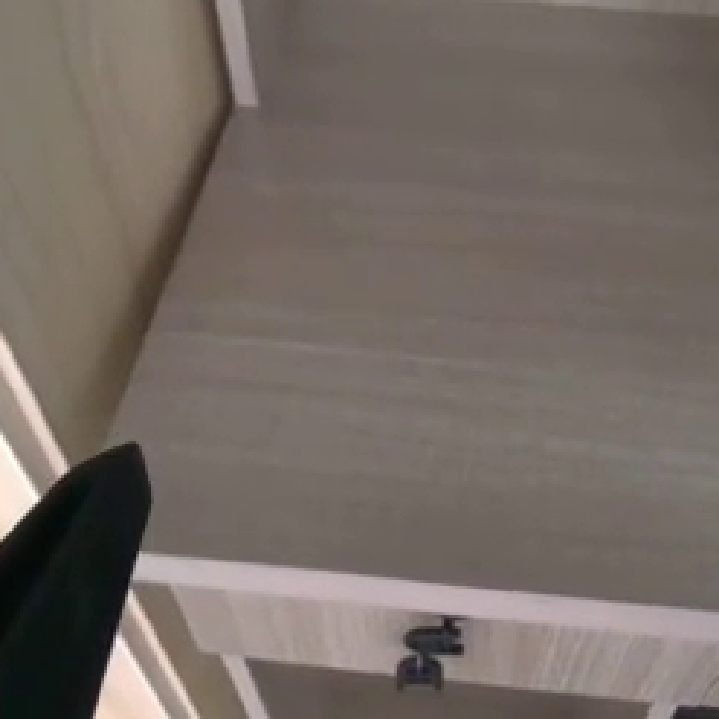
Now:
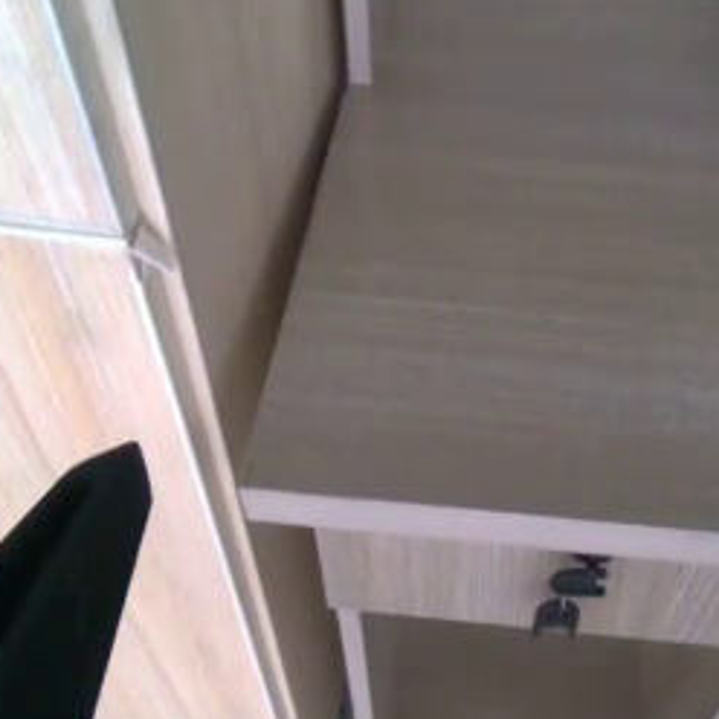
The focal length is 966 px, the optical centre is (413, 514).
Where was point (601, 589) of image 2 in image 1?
[459, 648]
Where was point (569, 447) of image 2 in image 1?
[421, 503]
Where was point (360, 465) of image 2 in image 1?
[199, 521]
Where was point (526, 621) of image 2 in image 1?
[394, 674]
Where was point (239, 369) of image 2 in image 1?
[89, 415]
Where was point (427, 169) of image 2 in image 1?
[307, 198]
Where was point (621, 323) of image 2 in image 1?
[492, 366]
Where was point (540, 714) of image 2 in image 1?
out of view
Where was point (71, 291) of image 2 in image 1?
out of view
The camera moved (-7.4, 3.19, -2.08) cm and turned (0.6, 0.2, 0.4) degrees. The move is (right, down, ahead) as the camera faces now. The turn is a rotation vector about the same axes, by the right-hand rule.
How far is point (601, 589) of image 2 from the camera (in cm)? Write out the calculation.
Same point in image 1: (459, 648)
Lens distortion: small
Without the rotation = (459, 648) rotated by (-0.6, -0.2, -0.4) degrees = (457, 658)
Disparity in x = 457 - 601 = -144 px
Pixels from centre = 457 - 413 = 44 px
Depth = (focal length * move right - pixels from centre * move ahead) / disparity = (966 * (-7.4) - 44 * (-2.08)) / (-144) = (-7148.4 - (-91.52)) / (-144) = -7056.88 / (-144) = 49.0 cm
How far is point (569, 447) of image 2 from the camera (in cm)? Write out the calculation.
Same point in image 1: (421, 503)
Lens distortion: small
Without the rotation = (421, 503) rotated by (-0.6, -0.2, -0.4) degrees = (418, 513)
Disparity in x = 418 - 569 = -151 px
Pixels from centre = 418 - 413 = 5 px
Depth = (focal length * move right - pixels from centre * move ahead) / disparity = (966 * (-7.4) - 5 * (-2.08)) / (-151) = (-7148.4 - (-10.4)) / (-151) = -7138 / (-151) = 47.3 cm
